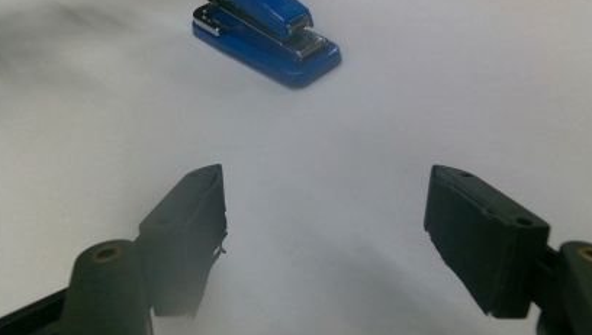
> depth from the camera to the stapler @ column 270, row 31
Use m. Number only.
0.21
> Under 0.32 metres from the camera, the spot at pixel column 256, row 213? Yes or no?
Yes
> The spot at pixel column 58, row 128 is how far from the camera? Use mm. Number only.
206
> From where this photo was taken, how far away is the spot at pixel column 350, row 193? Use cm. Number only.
15
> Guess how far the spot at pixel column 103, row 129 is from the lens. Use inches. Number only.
8
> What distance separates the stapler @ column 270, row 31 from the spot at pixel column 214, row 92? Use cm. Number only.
6
